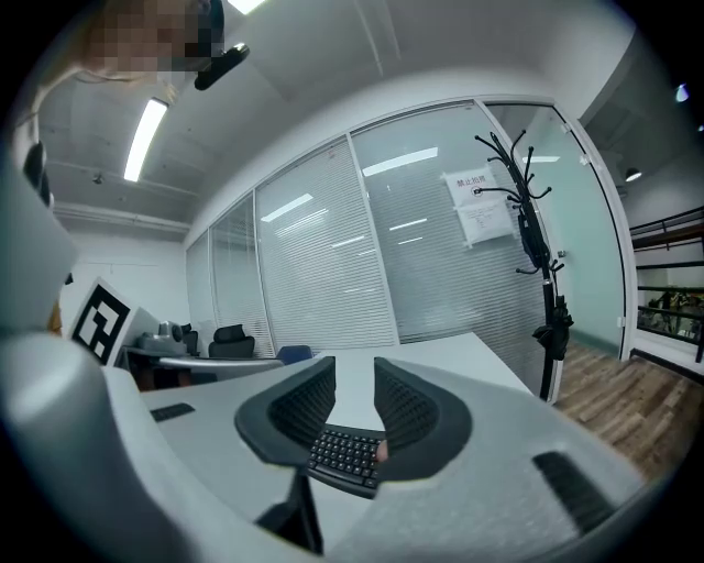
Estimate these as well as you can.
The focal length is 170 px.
Can you tell me which is farther away, the surface at x=317, y=131 or the surface at x=366, y=153? Answer: the surface at x=317, y=131
Work out how far the surface at x=232, y=353 is from the camera's viewpoint. A rough figure will do. Say it as you would aloud. Answer: one hundred twenty-nine centimetres
the depth at the surface at x=271, y=174? A rough figure will do. Say it as you would aloud. Answer: one hundred forty-one centimetres
Is it the surface at x=259, y=155 or the surface at x=408, y=235 that's closer to the camera? Answer: the surface at x=408, y=235
